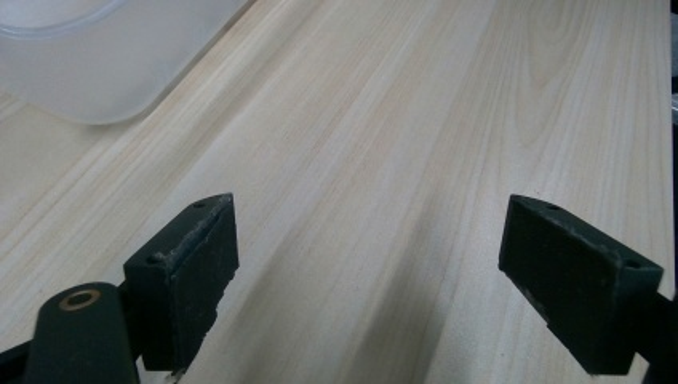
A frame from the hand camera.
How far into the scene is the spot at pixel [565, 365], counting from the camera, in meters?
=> 0.118 meters.
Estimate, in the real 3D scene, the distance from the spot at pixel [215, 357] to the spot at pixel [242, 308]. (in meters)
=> It's about 0.017 meters.
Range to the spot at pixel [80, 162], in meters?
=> Roughly 0.133 meters from the viewpoint.
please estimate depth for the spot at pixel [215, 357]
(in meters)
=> The camera is 0.108 meters from the spot at pixel [215, 357].
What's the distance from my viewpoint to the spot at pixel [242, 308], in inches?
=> 4.6 inches.
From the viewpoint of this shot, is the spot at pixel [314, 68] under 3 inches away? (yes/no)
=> no
